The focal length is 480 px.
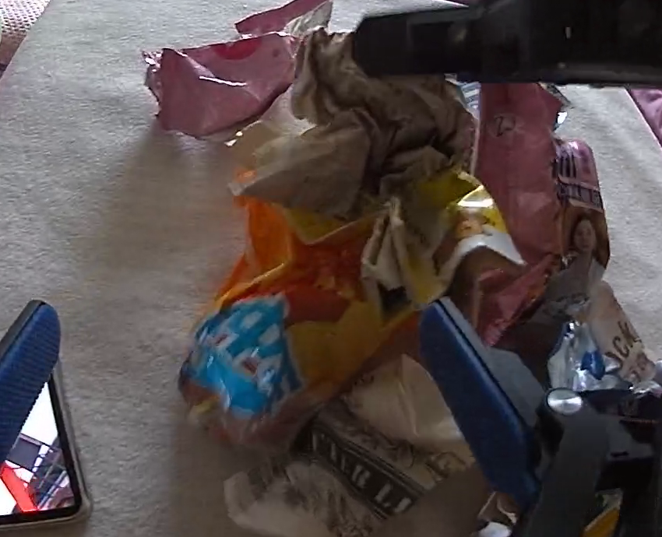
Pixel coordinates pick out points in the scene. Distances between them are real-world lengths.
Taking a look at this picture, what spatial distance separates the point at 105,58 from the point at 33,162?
0.093m

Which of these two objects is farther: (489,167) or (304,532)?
(489,167)

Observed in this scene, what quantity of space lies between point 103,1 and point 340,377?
31.5 cm

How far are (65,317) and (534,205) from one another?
0.639 ft

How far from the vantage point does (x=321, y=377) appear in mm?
145

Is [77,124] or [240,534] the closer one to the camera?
[240,534]

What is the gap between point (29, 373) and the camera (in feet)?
0.296

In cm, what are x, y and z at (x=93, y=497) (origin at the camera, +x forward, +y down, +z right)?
(14.5, 8.8, -7.9)

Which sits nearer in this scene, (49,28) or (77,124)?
(77,124)

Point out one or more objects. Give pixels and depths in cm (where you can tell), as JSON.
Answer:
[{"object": "lit phone", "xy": [42, 448], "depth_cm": 14.4}, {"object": "white table", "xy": [88, 183], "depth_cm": 21.0}, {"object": "brown wad", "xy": [368, 128]}, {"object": "orange-yellow snack bag", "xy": [308, 299]}]

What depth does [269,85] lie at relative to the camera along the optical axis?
22.8cm

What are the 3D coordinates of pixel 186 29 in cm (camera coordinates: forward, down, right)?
(28.5, -16.2, -9.6)

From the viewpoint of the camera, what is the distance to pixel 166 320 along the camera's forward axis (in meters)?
0.190

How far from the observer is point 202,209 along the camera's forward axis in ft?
0.721

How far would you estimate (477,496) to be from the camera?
0.183 meters

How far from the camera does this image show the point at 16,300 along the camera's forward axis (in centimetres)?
17.3

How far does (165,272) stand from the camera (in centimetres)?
20.0

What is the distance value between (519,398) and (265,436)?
0.087m
